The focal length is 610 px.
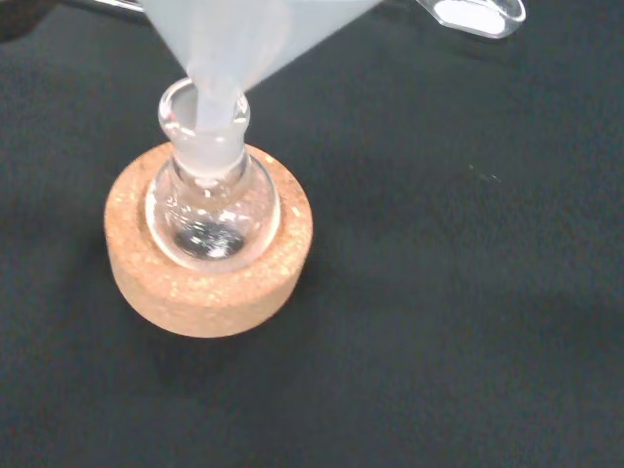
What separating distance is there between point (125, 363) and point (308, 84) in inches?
6.77

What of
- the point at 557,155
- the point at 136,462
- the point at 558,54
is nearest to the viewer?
the point at 136,462

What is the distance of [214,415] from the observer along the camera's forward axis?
0.22 meters

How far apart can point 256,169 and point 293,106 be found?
10.3cm

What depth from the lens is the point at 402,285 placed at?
26.8cm

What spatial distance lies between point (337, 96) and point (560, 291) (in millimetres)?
147

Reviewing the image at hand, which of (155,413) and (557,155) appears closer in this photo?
(155,413)

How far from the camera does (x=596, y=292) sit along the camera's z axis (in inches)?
11.28

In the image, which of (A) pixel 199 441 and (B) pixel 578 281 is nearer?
(A) pixel 199 441

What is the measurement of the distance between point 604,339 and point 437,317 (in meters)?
0.08

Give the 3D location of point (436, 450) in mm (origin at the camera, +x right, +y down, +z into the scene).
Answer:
(47, 82, 233)

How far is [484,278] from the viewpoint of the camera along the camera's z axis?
0.914ft

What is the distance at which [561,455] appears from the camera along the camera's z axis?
24.1cm

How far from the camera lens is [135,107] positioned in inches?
11.48

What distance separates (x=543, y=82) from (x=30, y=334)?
0.30m

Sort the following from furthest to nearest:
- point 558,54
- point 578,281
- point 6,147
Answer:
point 558,54
point 578,281
point 6,147

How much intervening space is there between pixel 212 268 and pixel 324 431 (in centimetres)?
7.4

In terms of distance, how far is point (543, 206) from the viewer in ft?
1.01

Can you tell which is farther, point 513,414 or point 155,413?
point 513,414

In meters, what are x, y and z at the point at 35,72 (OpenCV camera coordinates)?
(-0.130, -0.076, 0.291)

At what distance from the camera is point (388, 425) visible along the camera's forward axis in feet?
0.77

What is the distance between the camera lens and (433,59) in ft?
1.16

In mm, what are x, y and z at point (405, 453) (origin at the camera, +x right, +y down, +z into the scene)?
(35, 82, 230)
